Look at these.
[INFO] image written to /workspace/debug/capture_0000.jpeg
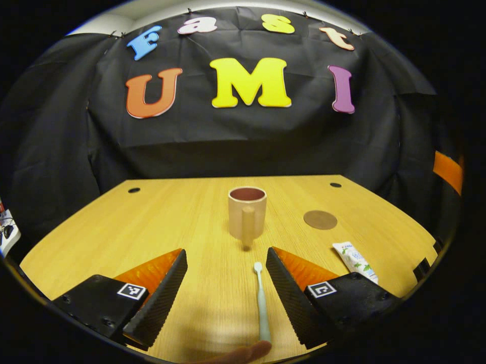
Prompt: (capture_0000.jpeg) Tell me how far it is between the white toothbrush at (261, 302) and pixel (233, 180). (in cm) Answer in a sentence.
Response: The 3D distance between the white toothbrush at (261, 302) and pixel (233, 180) comes to 51 centimeters.

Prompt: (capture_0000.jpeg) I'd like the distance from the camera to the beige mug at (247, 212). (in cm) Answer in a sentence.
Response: The image puts the beige mug at (247, 212) at a depth of 24 centimeters.

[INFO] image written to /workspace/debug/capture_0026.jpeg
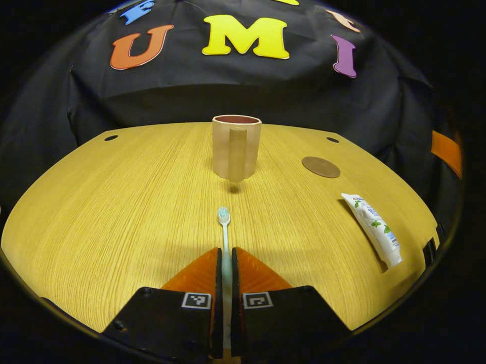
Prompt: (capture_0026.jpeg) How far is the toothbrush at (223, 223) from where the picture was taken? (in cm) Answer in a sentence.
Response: The distance between the lens and the toothbrush at (223, 223) is 17 centimeters.

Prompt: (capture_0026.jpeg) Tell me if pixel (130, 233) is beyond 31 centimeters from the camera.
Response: no

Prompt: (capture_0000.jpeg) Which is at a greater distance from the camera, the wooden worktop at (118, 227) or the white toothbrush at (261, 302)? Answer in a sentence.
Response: Between the wooden worktop at (118, 227) and the white toothbrush at (261, 302), the one lying at greater depth is the wooden worktop.

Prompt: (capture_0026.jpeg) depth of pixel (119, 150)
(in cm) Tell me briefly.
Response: The depth of pixel (119, 150) is 32 centimeters.

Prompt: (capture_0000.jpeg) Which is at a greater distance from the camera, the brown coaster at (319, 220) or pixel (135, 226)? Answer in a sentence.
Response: Of the brown coaster at (319, 220) and pixel (135, 226), the more remote from the camera is the brown coaster at (319, 220).

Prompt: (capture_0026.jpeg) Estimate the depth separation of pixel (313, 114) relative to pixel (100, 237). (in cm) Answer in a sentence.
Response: Taking pixel (100, 237) as the reference, pixel (313, 114) is farther away by 47 centimeters.

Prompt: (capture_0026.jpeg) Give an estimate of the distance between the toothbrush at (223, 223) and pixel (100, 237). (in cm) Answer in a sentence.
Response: The estimated distance from pixel (100, 237) to the toothbrush at (223, 223) is 16 centimeters.

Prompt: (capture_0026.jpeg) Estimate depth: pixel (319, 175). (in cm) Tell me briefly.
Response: In camera coordinates, pixel (319, 175) has a depth of 29 centimeters.

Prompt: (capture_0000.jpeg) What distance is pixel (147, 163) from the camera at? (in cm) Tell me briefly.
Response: The distance from the camera to pixel (147, 163) is 62 centimeters.

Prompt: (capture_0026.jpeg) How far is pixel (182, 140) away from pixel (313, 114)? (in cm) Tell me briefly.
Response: The 3D distance between pixel (182, 140) and pixel (313, 114) comes to 55 centimeters.

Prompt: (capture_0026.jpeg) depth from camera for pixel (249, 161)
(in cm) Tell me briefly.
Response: The camera sees pixel (249, 161) at a depth of 24 centimeters.

